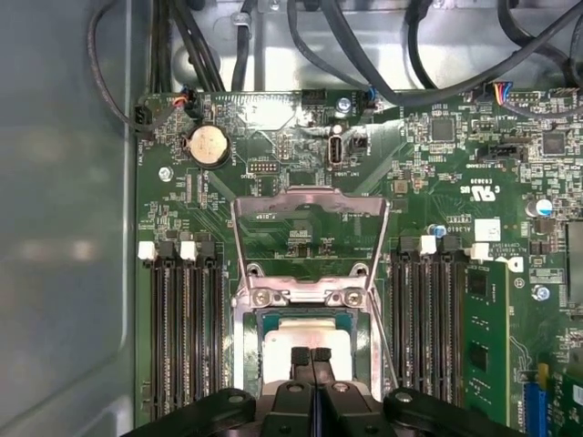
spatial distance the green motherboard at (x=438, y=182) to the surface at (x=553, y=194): 0.060 m
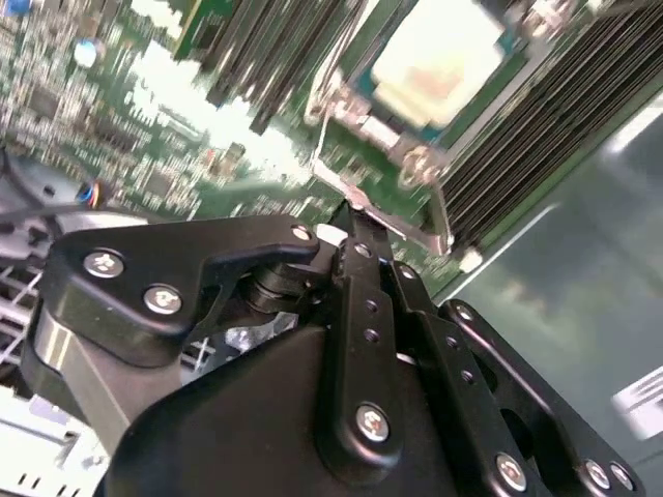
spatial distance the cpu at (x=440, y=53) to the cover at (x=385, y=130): 0.038 m
